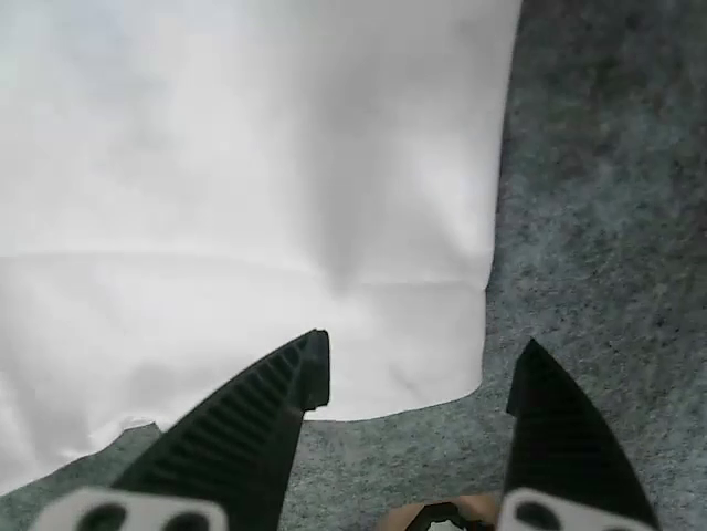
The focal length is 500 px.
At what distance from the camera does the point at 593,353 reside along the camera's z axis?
7.66 inches

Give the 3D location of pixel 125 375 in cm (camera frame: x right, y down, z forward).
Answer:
(-9.0, 4.1, 18.8)

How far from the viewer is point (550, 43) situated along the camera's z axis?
0.129 m

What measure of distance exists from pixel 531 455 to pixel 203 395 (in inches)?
5.74

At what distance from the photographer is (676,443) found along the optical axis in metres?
0.231

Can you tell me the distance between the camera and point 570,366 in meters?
0.198

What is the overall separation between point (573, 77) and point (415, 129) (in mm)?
44

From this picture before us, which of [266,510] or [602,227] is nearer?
[266,510]

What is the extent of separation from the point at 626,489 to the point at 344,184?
103mm

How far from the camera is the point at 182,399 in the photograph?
0.198 meters

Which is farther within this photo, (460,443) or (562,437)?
(460,443)

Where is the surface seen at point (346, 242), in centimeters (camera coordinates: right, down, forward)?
(-0.6, -0.7, 16.0)

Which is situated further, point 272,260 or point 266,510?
point 272,260

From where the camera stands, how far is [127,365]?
0.185 metres

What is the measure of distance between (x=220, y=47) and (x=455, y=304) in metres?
0.110

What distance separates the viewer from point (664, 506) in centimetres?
26.3

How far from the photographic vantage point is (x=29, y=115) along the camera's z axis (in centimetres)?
13.2

